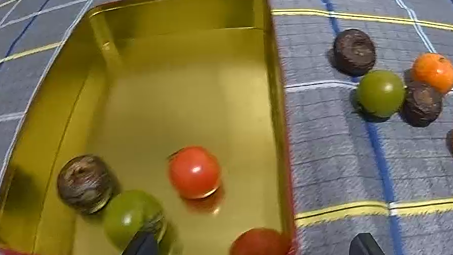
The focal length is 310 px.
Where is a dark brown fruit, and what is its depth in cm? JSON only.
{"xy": [353, 48], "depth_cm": 23.9}
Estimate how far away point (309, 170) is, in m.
0.203
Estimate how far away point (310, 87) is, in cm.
24.5
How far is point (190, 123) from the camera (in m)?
0.227
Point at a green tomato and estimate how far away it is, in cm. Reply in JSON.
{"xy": [381, 92], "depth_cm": 20.4}
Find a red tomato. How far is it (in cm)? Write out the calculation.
Pixel: (193, 167)
Endpoints: (182, 148), (206, 196)
Apparent size = sqrt((206 - 182)**2 + (196 - 148)**2) = 54 px
Real size ~ 3.2 cm
Depth = focal length * real size / apparent size = 310 * 3.2 / 54 = 18.4 cm
